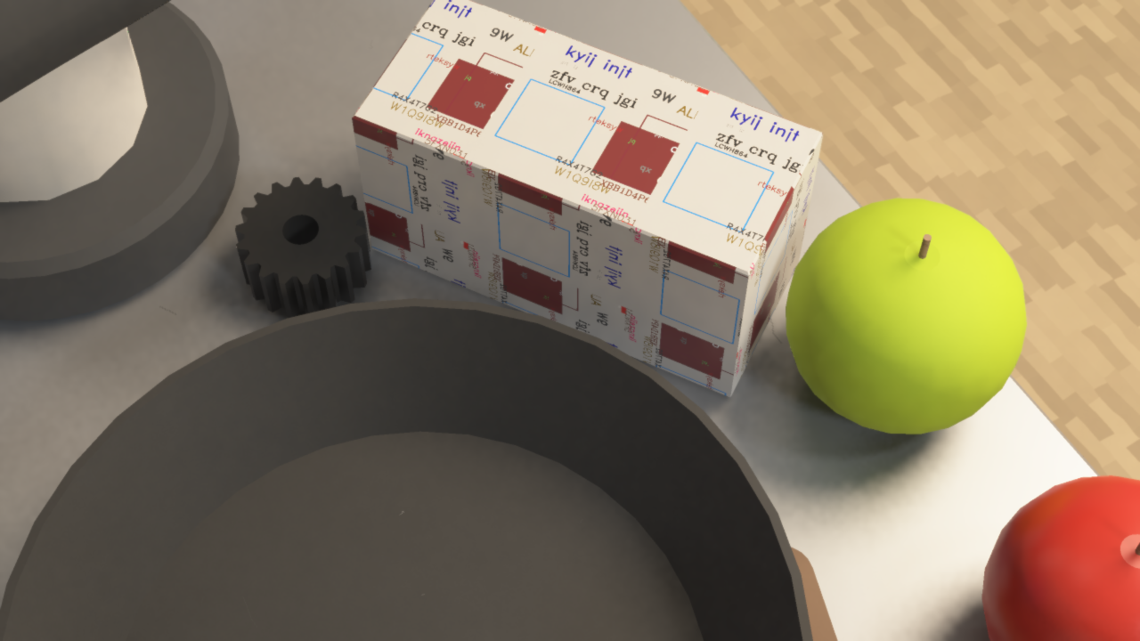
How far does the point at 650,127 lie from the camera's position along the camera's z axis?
61.1 cm

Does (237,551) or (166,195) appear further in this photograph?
(166,195)

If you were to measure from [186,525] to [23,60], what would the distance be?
156 mm

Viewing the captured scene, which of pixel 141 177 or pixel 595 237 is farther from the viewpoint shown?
pixel 141 177

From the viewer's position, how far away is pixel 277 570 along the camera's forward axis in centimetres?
60.6

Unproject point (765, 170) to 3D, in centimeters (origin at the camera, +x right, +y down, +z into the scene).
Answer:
(6.3, -4.8, 60.2)

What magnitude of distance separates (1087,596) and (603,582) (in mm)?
153

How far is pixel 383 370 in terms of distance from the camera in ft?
2.038

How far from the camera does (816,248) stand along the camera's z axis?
612mm

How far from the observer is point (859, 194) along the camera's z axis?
1.735 m

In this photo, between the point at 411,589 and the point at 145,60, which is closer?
the point at 411,589

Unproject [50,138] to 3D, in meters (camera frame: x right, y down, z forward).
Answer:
(-0.172, -0.060, 0.625)

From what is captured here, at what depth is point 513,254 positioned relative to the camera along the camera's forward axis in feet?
2.087

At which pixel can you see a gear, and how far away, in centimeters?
(304, 247), 65.3 centimeters

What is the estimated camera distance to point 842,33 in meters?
1.837

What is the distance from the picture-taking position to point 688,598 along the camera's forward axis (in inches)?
23.68

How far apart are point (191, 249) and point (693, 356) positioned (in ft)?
0.604

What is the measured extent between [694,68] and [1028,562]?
0.255 meters
